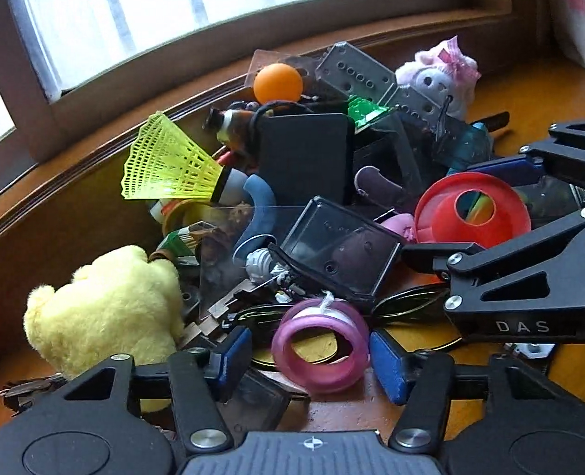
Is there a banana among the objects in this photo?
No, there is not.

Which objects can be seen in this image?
The objects in view include a yellow plush toy, a yellow shuttlecock, an orange ball, a purple ring, a red ring-shaped object, several dark or clear plastic items and parts of a black robotic gripper.

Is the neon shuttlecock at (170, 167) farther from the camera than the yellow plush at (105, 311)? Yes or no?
Yes.

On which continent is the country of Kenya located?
Kenya is located on the continent of Africa.

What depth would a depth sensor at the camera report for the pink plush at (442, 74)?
I'd say 262 millimetres.

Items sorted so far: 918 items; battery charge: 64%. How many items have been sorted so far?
A total of 918 items have been sorted so far.

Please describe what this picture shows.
The picture shows a cluttered pile of small, colourful objects on a wooden surface beside a window, with black robotic gripper parts in the foreground.

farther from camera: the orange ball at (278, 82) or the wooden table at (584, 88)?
The wooden table is farther.

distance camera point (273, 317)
180 millimetres, roughly.

